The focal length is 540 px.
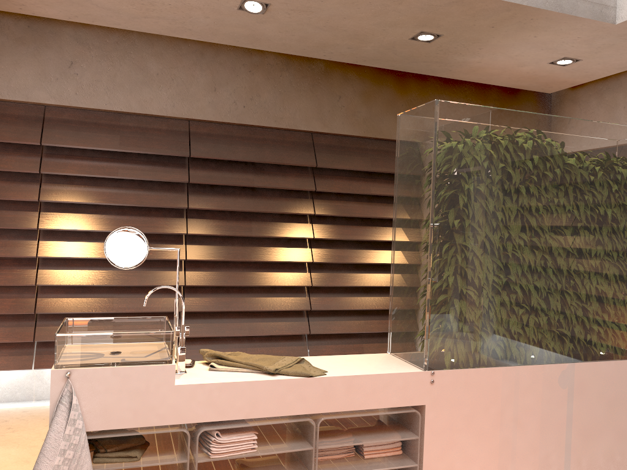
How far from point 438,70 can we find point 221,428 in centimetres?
325

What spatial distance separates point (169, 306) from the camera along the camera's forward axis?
155 inches

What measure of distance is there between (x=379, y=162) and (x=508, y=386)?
238cm

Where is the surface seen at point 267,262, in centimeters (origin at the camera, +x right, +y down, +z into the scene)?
(-36, 21, 427)

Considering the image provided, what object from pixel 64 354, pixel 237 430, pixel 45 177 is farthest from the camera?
pixel 45 177

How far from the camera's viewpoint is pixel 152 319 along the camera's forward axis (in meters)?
2.34

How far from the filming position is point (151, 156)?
396 cm

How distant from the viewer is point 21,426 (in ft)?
10.3

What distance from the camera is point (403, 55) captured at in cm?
393

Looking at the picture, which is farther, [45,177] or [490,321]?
[45,177]

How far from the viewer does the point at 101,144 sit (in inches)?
149

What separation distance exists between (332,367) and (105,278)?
2.10m

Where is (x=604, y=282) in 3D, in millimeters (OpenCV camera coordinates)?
(1464, 239, 2730)

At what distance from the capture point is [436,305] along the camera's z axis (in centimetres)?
241

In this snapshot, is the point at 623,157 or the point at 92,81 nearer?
the point at 623,157

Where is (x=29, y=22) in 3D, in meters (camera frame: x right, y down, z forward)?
(-1.92, -1.43, 3.66)

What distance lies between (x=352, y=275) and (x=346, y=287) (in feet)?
0.39

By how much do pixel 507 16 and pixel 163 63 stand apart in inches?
93.0

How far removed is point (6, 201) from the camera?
366cm

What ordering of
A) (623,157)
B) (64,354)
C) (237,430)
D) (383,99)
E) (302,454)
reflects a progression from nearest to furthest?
1. (64,354)
2. (237,430)
3. (302,454)
4. (623,157)
5. (383,99)

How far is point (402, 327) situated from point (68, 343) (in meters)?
1.45

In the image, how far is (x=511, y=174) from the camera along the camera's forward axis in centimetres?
253

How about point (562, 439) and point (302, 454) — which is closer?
point (302, 454)
